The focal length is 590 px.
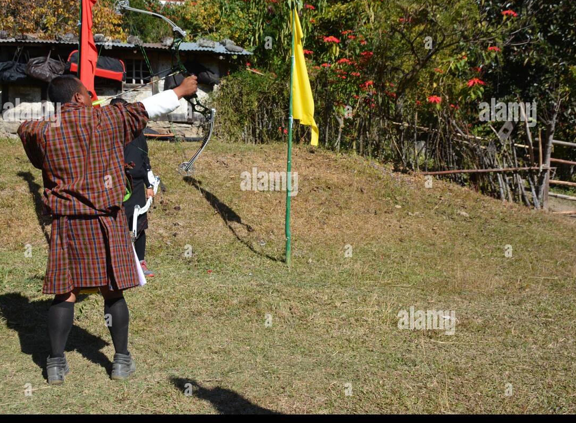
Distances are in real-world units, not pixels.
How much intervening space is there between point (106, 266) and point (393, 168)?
30.3 feet

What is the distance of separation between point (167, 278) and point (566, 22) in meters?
14.5

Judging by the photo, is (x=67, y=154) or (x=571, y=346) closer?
(x=67, y=154)

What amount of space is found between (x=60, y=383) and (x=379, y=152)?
9.48 m

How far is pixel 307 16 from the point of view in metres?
14.0

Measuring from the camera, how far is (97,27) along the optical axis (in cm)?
1861

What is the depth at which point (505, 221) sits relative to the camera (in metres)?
10.0

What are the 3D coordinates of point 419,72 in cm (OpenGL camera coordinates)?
(273, 288, -1231)

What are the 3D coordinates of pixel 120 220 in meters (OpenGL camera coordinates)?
(-1.07, -0.06, -3.76)

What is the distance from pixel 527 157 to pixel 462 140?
1.65m

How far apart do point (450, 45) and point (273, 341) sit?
893cm

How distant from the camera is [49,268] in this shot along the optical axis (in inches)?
144

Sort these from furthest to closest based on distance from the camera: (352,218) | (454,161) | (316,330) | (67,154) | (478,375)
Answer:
1. (454,161)
2. (352,218)
3. (316,330)
4. (478,375)
5. (67,154)

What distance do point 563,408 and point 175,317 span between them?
10.4 ft

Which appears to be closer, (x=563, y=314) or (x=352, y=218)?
(x=563, y=314)

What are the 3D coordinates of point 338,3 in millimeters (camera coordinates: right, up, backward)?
(1158, 4761, -13508)

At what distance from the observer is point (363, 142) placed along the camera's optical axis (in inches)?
490

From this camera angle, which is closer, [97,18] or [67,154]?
[67,154]

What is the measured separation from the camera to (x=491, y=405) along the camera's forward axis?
3918mm

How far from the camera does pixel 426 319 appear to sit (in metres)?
5.58

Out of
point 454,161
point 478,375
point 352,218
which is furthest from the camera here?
point 454,161

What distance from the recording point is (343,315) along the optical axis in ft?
18.4

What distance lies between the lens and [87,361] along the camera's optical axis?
4322 millimetres
